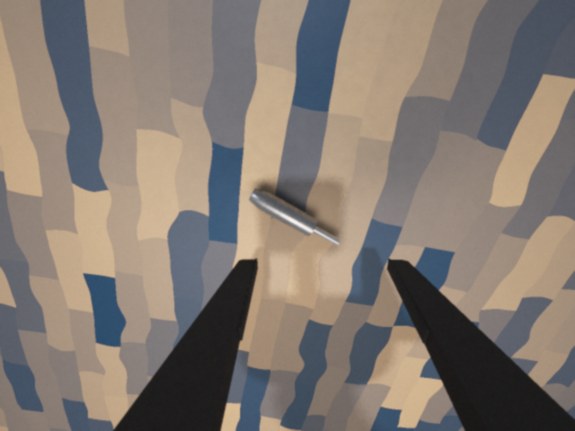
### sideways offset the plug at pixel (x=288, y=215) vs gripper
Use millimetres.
Left by 15 mm

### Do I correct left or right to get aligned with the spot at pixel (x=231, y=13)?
Left

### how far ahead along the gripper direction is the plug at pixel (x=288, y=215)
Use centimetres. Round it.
4 cm

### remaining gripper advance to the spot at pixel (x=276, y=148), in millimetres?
46 mm

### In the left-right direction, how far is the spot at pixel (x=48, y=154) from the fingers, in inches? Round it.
Left by 6 in

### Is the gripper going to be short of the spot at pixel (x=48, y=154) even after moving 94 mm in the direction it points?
No

